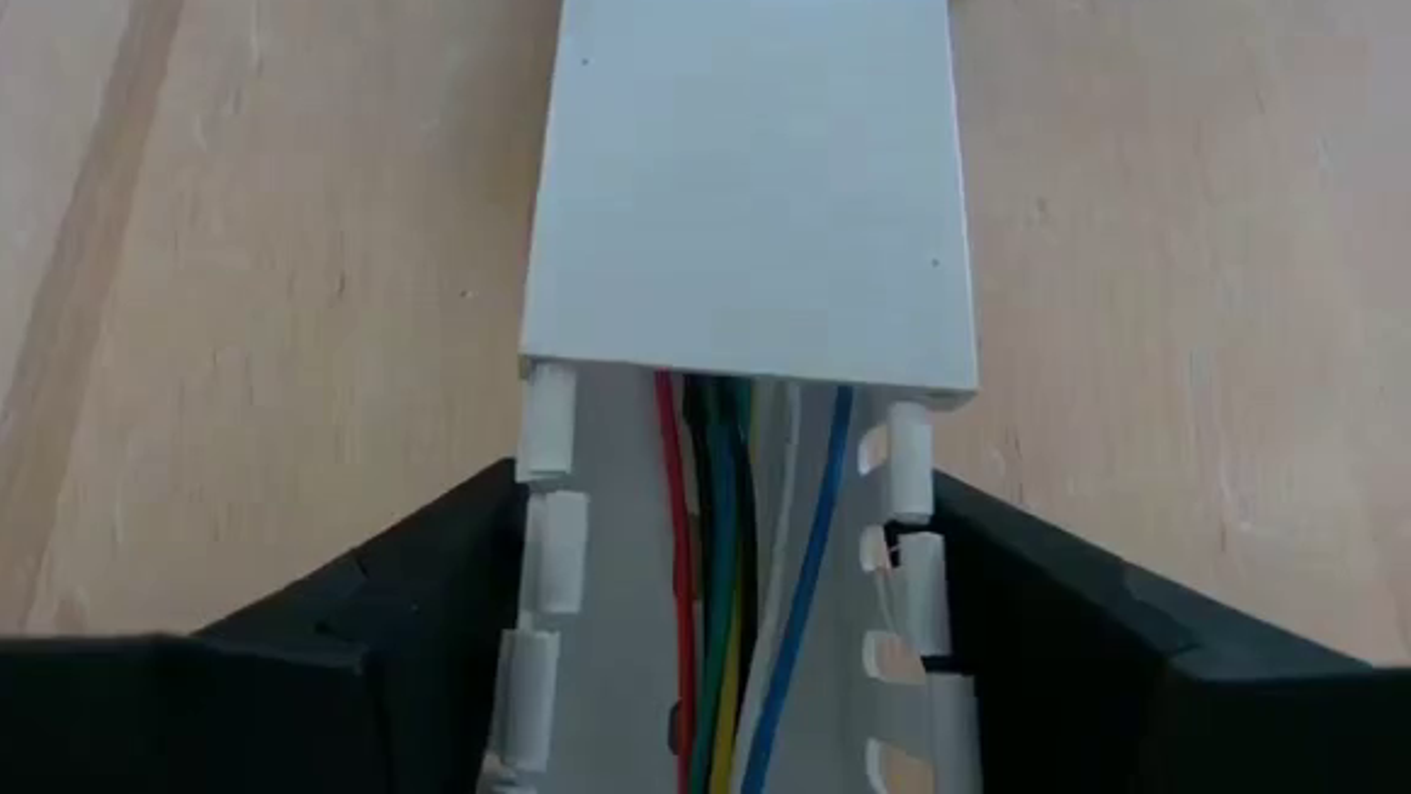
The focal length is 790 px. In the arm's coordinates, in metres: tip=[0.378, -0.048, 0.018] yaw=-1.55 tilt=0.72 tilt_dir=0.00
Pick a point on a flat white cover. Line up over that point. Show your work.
Flat white cover: at (751, 139)
Going straight down, the gripper lands at: (713, 502)
Gap right in the picture ≈ 0.004 m
Gap up in the picture ≈ 0.039 m
Picture right, in the arm's axes = (cos(yaw), sin(yaw)) = (cos(-1.55), sin(-1.55)) = (0.021, -1.000)
Picture up, in the arm's axes = (-sin(yaw), cos(yaw)) = (1.000, 0.021)
Move = gap right × picture right + gap up × picture up = 0.004 × (0.021, -1.000) + 0.039 × (1.000, 0.021) = (0.039, -0.003) m
Target = tip + move = (0.378, -0.048) + (0.039, -0.003) = (0.417, -0.051) m
Distance to move = √(0.039² + (-0.003)²) = 0.039 m
Lined up before moving (within 0.02 m)? 0.039 ≥ 0.02, so no
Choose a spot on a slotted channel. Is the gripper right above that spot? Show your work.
Slotted channel: at (707, 649)
Going straight down, the gripper lands at: (713, 502)
Gap right in the picture ≈ 0.000 m
Gap up in the picture ≈ -0.020 m
Picture right, in the arm's axes = (cos(yaw), sin(yaw)) = (cos(-1.55), sin(-1.55)) = (0.021, -1.000)
Picture up, in the arm's axes = (-sin(yaw), cos(yaw)) = (1.000, 0.021)
Move = gap right × picture right + gap up × picture up = 0.000 × (0.021, -1.000) + (-0.020) × (1.000, 0.021) = (-0.020, 0.000) m
Target = tip + move = (0.378, -0.048) + (-0.020, 0.000) = (0.358, -0.048) m
Distance to move = √((-0.020)² + 0.000²) = 0.02000 m
Lined up (within 0.02 m)? 0.02000 ≥ 0.02, so no
